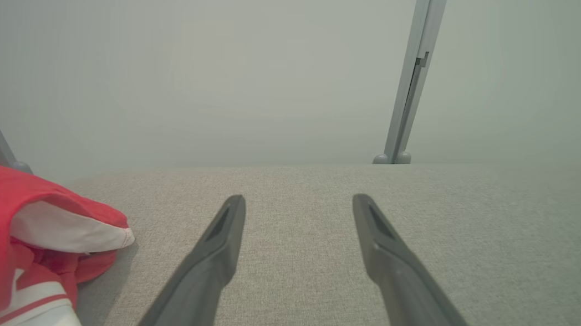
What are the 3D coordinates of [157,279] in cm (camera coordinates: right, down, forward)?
(-11.8, 10.4, 23.9)

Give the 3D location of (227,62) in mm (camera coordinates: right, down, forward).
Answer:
(-136, -220, 619)

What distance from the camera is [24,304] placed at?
157 mm

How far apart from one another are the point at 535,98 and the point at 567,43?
0.14 m

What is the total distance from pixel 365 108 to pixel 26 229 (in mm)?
650

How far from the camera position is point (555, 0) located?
575mm

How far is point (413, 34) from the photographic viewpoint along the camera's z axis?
0.61m

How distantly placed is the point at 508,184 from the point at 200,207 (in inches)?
17.25

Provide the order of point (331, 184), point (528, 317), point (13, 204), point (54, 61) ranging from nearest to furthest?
point (13, 204), point (528, 317), point (331, 184), point (54, 61)

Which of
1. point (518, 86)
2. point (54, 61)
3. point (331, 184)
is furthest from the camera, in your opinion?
point (518, 86)

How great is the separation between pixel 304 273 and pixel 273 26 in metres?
0.52

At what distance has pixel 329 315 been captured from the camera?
8.08 inches

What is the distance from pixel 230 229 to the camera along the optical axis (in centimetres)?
8.6

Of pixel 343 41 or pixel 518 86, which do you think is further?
pixel 518 86

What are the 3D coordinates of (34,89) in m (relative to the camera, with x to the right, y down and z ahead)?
(-0.566, -0.164, 0.620)

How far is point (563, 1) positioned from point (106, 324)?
3.220ft

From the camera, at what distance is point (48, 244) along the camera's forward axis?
0.18 metres

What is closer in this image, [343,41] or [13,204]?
[13,204]

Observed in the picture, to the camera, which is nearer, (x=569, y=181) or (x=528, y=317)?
(x=528, y=317)

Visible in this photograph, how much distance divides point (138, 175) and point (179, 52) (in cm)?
31.1

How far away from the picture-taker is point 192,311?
6.3cm

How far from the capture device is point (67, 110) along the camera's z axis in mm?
648

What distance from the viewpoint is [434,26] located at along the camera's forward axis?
60.7 centimetres
